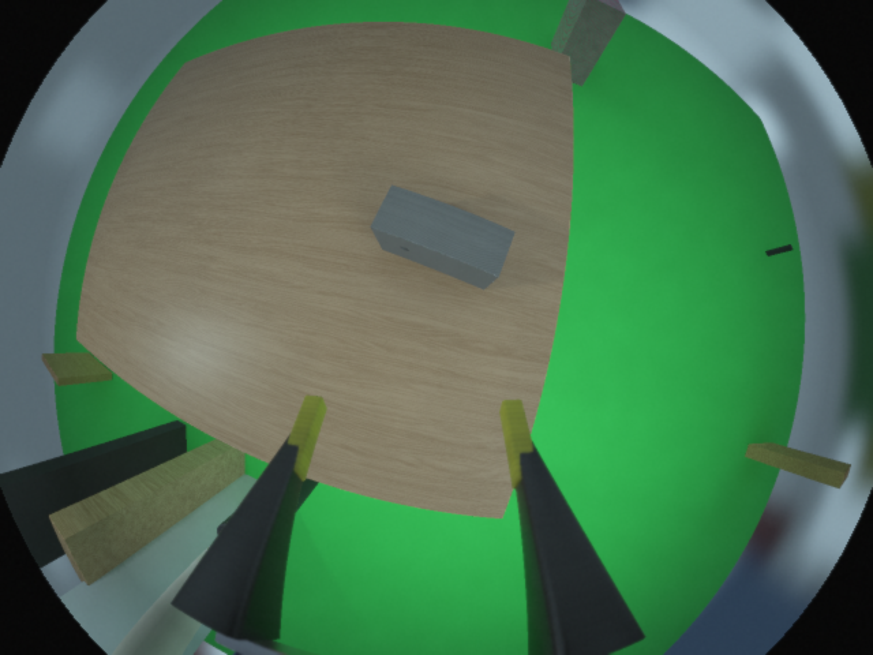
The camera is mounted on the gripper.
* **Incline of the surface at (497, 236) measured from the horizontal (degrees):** 0
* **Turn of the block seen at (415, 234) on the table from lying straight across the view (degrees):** 22
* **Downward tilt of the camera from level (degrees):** 88
